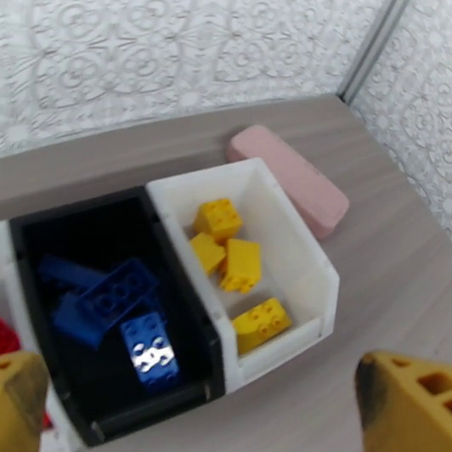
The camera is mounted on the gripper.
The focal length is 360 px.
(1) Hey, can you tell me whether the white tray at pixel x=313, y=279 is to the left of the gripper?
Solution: No.
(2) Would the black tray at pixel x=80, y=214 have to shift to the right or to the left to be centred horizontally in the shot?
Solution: Right.
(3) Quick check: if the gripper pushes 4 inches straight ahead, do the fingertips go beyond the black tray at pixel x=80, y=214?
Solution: No.
